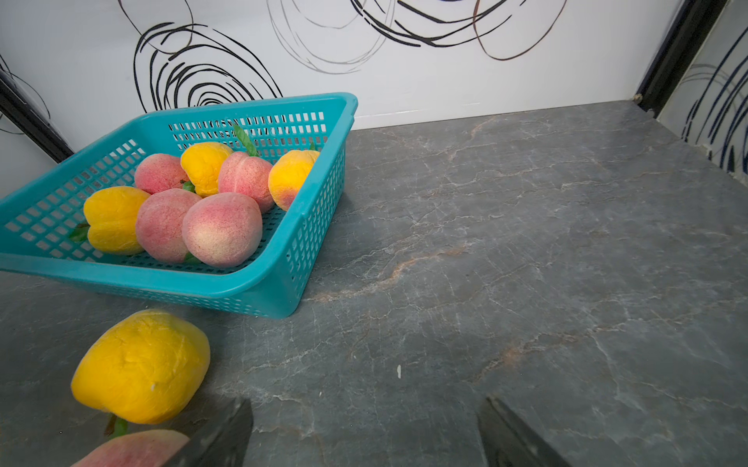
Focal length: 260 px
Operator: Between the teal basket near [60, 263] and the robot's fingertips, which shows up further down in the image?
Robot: The robot's fingertips.
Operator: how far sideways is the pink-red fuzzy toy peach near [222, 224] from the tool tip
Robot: 14.6cm left.
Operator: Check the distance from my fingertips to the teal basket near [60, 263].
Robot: Approx. 24.3cm.
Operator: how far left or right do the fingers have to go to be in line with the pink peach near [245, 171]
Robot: 15.0cm left.
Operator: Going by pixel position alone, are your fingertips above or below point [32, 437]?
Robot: Above.
